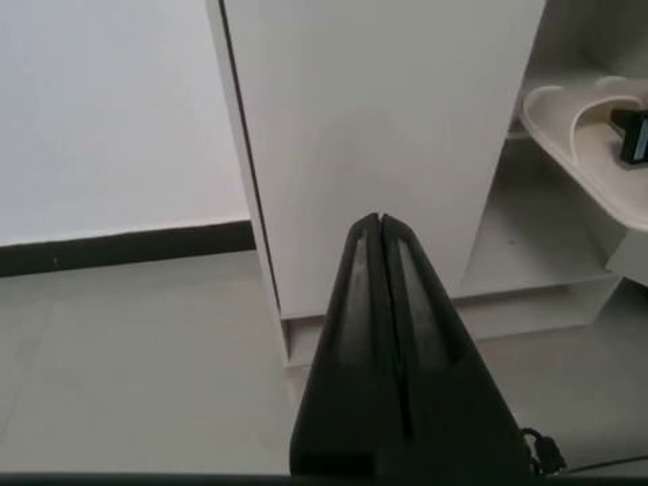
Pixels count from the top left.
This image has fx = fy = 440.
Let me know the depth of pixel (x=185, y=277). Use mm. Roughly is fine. 756 millimeters
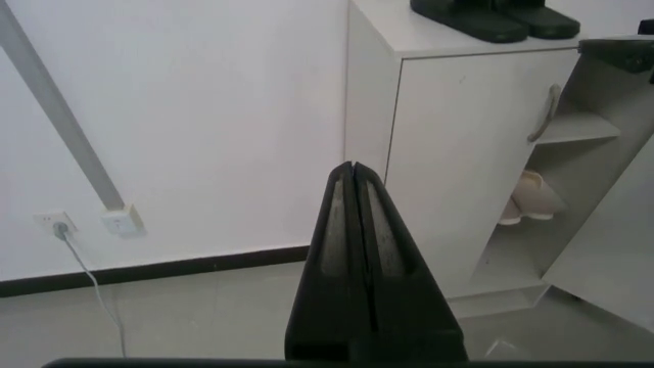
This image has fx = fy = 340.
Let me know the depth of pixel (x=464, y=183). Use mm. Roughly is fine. 536 millimeters
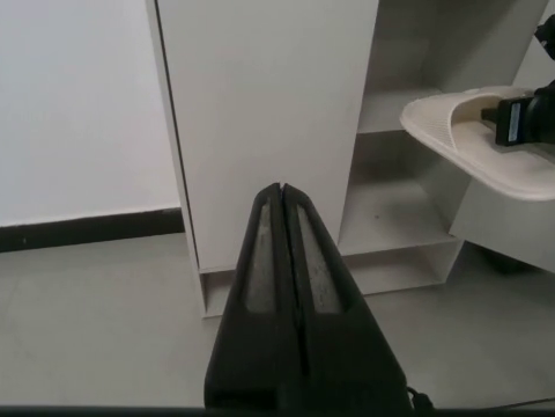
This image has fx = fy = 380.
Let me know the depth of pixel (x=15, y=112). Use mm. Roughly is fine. 634 millimeters
